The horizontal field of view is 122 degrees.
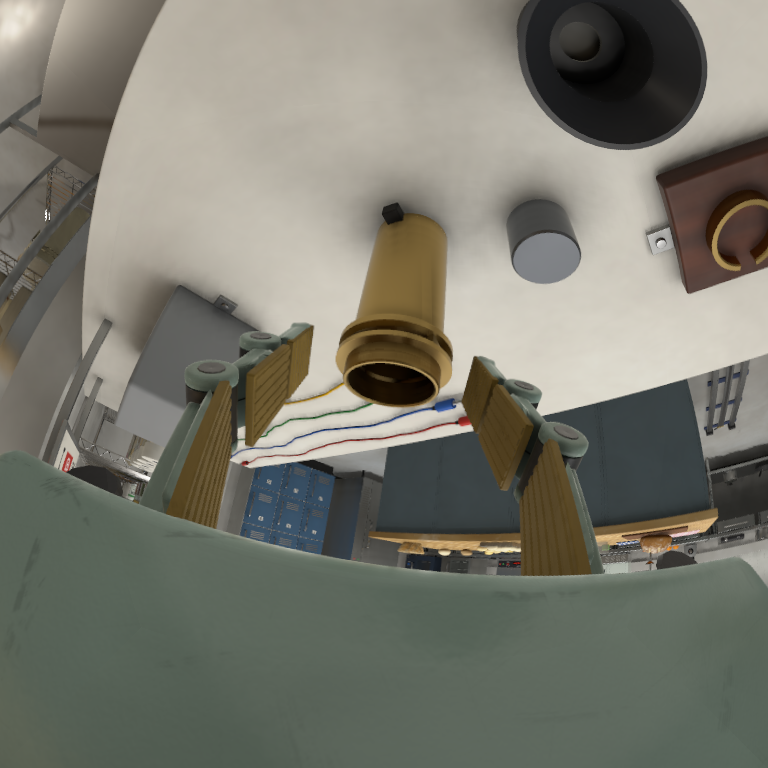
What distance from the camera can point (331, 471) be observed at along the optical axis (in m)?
4.420

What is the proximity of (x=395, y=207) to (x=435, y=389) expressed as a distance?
134 mm

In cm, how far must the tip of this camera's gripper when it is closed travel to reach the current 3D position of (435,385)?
2.6

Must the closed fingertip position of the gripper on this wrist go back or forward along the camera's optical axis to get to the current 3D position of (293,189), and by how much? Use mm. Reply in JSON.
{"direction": "forward", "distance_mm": 37}

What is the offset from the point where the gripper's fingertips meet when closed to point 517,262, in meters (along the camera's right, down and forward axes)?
(0.087, -0.078, 0.023)

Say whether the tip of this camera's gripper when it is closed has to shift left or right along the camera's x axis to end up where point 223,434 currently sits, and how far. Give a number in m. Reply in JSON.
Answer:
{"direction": "left", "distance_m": 0.055}

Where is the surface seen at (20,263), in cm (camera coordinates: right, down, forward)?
(-104.3, -34.6, 61.1)

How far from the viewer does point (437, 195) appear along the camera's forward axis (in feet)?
0.751

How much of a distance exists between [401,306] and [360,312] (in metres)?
0.028

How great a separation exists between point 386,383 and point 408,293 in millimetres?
63

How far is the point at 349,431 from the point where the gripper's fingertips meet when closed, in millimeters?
489

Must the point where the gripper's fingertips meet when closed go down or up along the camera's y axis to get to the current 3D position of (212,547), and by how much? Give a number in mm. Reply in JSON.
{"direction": "down", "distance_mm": 19}

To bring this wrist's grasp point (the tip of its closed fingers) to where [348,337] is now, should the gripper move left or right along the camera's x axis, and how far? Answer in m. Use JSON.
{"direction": "left", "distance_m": 0.023}

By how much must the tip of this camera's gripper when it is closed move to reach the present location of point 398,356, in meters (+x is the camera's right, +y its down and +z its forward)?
(0.004, -0.010, -0.015)

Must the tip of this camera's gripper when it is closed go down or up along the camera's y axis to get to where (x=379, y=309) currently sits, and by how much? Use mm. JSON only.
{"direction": "up", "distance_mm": 38}

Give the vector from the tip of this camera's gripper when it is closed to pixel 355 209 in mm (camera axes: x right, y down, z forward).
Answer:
(-24, -127, 49)

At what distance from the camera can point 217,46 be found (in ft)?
0.438

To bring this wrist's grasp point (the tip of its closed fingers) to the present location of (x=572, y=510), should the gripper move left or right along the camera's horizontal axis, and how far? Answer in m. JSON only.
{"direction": "right", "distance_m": 0.047}

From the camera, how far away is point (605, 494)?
1.615 meters

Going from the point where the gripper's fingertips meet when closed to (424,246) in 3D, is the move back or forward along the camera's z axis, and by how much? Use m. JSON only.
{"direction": "forward", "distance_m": 0.029}
